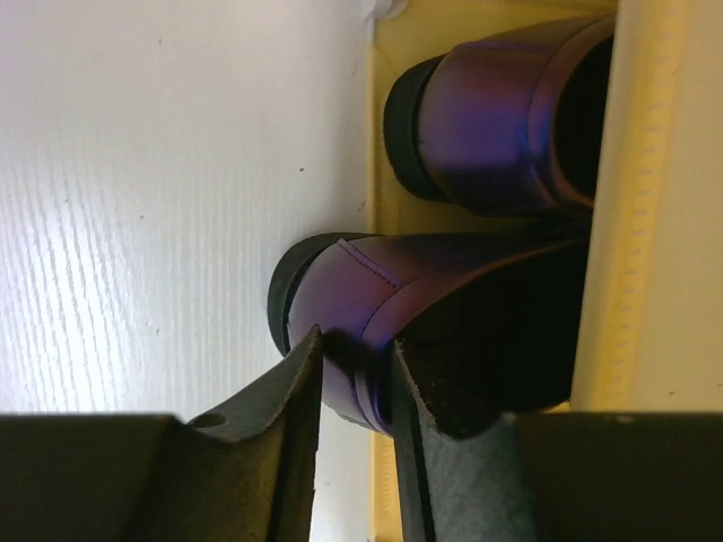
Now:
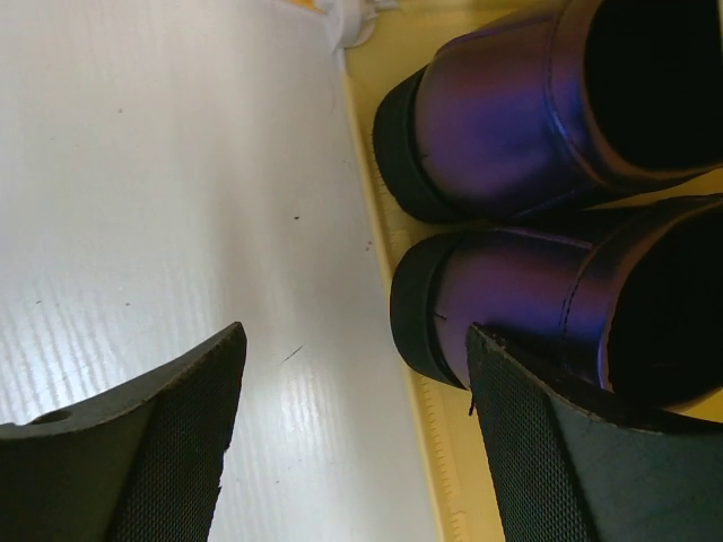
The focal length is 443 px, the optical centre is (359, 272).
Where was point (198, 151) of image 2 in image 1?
[224, 93]
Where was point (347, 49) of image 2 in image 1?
[378, 19]
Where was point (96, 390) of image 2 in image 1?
[106, 283]
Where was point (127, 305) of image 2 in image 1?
[141, 217]
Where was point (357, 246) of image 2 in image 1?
[350, 205]
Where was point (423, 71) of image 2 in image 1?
[438, 62]
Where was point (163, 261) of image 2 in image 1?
[178, 185]
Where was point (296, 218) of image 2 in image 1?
[301, 170]
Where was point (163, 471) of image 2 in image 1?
on the gripper
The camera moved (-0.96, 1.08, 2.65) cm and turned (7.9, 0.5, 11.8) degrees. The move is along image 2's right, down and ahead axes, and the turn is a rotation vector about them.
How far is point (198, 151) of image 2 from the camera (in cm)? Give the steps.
Match in image 1: (224, 93)
Lens distortion: small
Without the rotation = (224, 93) rotated by (-7.9, -0.5, -11.8) degrees = (199, 190)
Parallax in y = 190 - 151 = 39 px
Pixels from centre = 190 - 272 = -82 px
Depth = (focal length × move down - pixels from centre × move ahead) / parallax = (443 × 1.08 - (-82) × 2.65) / 39 = (478.44 - (-217.3)) / 39 = 695.74 / 39 = 17.8 cm
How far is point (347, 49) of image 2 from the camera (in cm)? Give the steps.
Match in image 1: (378, 19)
Lens distortion: small
Without the rotation = (378, 19) rotated by (-7.9, -0.5, -11.8) degrees = (330, 96)
Parallax in y = 96 - 49 = 47 px
Pixels from centre = 96 - 272 = -176 px
Depth = (focal length × move down - pixels from centre × move ahead) / parallax = (443 × 1.08 - (-176) × 2.65) / 47 = (478.44 - (-466.4)) / 47 = 944.84 / 47 = 20.1 cm
